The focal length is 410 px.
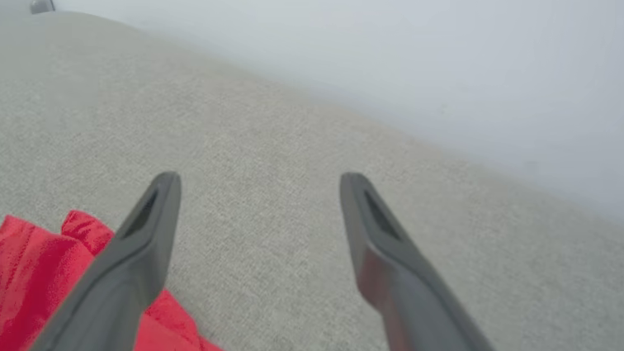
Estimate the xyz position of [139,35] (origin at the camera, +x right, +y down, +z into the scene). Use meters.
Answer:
(-0.252, -0.205, 0.555)

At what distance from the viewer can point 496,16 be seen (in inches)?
19.37

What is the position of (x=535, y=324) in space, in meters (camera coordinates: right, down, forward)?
(0.139, 0.094, 0.275)

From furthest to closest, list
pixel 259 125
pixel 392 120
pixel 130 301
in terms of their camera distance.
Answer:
pixel 392 120
pixel 259 125
pixel 130 301

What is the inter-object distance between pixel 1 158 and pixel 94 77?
154 mm

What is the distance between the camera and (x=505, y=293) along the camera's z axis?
289 mm

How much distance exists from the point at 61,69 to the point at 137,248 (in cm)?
47.2

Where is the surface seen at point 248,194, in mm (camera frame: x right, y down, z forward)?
(-51, 15, 323)

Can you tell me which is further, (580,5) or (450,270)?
(580,5)

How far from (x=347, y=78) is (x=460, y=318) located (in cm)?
58.5

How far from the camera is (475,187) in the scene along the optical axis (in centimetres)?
38.0

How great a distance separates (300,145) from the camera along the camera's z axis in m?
0.385

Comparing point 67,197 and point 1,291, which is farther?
point 67,197

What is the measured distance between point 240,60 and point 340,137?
1.270 feet

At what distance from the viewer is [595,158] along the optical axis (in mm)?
523

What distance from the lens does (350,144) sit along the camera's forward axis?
0.400 meters

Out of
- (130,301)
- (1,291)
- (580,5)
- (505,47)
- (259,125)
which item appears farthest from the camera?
(505,47)

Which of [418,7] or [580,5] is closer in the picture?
[580,5]

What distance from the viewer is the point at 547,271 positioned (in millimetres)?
313

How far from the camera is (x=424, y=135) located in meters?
0.621

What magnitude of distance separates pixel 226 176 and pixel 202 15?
1.624 ft

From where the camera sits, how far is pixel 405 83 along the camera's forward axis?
0.590m

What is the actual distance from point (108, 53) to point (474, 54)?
18.30 inches
